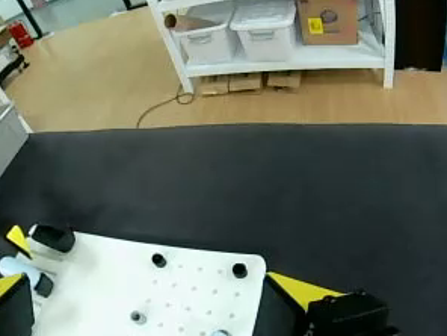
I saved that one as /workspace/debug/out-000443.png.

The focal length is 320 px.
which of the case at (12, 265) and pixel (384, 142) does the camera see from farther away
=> pixel (384, 142)
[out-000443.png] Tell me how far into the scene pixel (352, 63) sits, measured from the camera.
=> 1.5 m
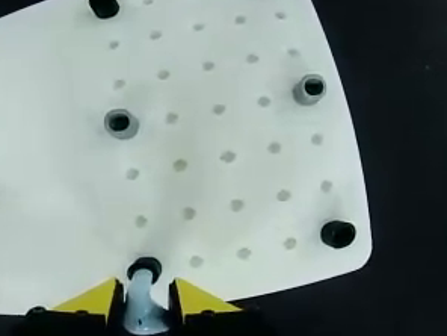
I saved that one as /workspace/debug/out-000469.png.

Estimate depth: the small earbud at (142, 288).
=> 0.1 m
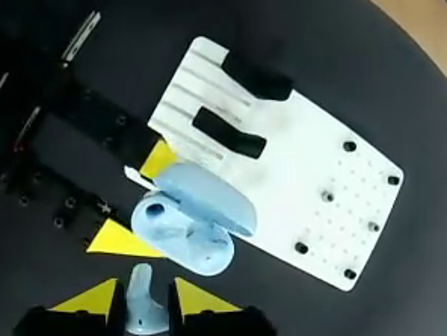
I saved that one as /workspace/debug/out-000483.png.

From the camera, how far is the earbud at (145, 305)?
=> 0.1 m
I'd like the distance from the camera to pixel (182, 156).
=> 0.3 m
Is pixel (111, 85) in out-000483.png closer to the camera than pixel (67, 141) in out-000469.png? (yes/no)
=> no
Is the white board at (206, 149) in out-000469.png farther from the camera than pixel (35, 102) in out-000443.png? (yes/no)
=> no
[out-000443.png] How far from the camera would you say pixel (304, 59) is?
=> 1.5 m
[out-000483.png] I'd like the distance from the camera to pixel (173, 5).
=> 0.3 m
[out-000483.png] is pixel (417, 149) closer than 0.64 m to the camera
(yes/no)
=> yes
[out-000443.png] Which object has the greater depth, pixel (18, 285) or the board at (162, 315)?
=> the board at (162, 315)
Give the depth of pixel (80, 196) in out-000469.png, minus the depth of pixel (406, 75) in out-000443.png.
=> -1.4 m
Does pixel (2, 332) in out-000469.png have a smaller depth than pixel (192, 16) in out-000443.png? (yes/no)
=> yes
